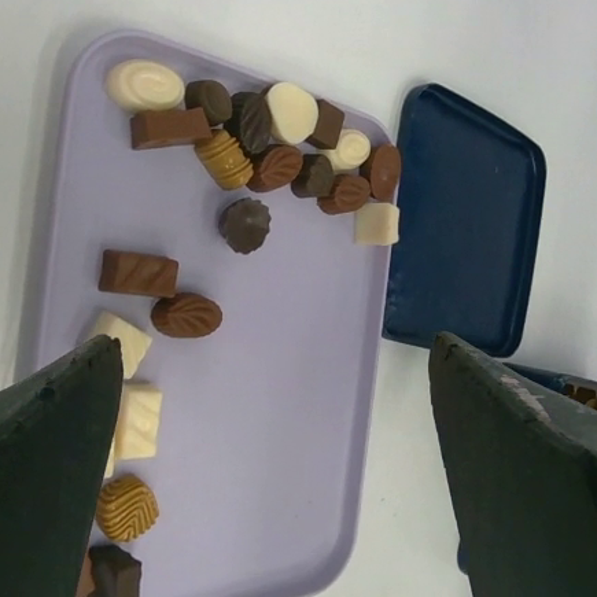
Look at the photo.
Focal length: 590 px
**Is the dark blue lid inside a full-height crop that spans from the image's left edge to the gripper?**
no

**Would a small rightward step of the gripper, as seen by the wrist camera, shrink its side-to-side gap to the dark blue lid?**
yes

